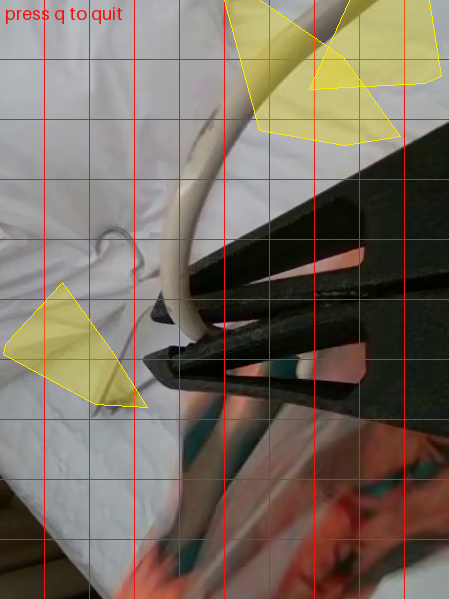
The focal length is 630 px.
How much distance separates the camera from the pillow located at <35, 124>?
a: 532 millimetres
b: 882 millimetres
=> b: 882 millimetres
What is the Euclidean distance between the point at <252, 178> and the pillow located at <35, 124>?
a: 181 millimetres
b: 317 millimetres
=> b: 317 millimetres
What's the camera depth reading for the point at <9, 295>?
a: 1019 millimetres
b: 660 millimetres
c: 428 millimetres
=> a: 1019 millimetres
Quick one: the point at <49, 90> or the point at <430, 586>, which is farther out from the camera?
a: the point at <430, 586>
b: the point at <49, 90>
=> b: the point at <49, 90>
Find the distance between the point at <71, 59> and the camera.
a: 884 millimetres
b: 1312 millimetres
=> a: 884 millimetres
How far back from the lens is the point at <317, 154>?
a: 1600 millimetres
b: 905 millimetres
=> b: 905 millimetres
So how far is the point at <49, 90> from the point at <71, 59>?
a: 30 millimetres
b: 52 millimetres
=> b: 52 millimetres
